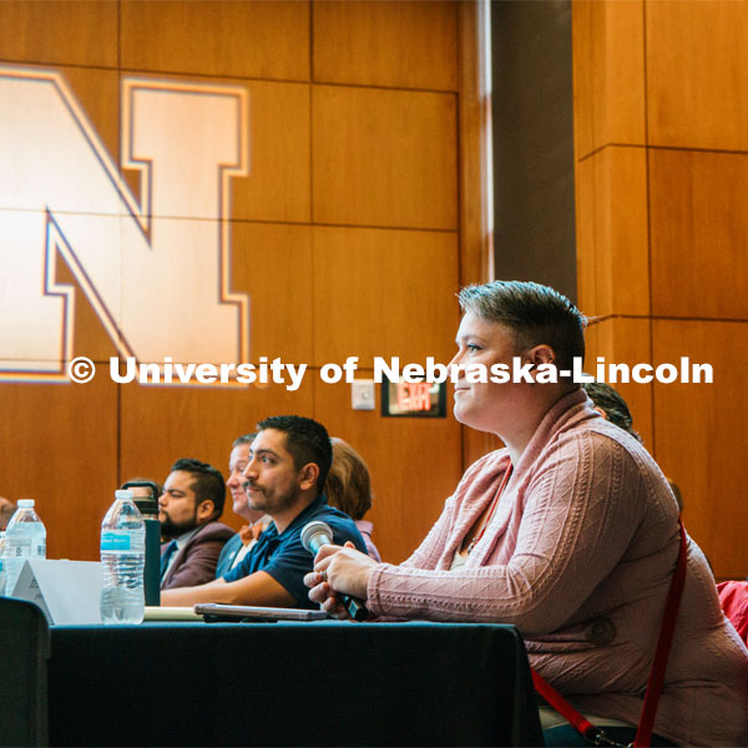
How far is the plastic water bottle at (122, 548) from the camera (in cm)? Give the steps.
Endpoints: (122, 489), (122, 623)
Physical size ≈ 23.7 cm
Size in pixels = 623 - 489 = 134 px
Focal length ≈ 1200 px
Distance = focal length × physical size / size in pixels = 1200 × 23.7 / 134 = 212.2 cm
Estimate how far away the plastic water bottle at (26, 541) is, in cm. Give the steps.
Endpoints: (17, 500), (17, 583)
Physical size ≈ 17.8 cm
Size in pixels = 583 - 500 = 83 px
Distance = focal length × physical size / size in pixels = 1200 × 17.8 / 83 = 257.3 cm
